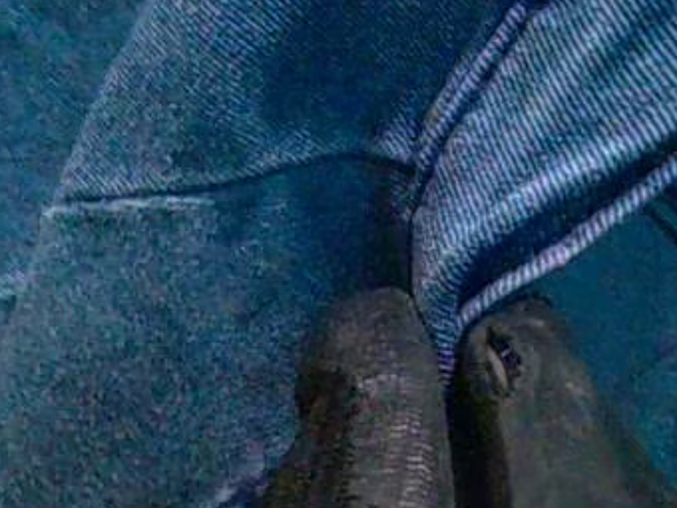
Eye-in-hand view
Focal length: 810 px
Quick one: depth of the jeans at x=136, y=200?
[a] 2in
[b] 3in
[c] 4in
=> c
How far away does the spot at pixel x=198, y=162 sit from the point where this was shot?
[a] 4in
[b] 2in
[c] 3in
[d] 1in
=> a
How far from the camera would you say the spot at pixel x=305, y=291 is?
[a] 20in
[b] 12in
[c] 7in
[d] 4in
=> d
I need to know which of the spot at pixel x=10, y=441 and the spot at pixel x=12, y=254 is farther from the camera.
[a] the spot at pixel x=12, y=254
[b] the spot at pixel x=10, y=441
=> a
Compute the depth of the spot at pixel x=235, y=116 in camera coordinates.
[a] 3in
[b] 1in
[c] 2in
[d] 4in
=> d
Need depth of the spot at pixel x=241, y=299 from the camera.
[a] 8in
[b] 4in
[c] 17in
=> b
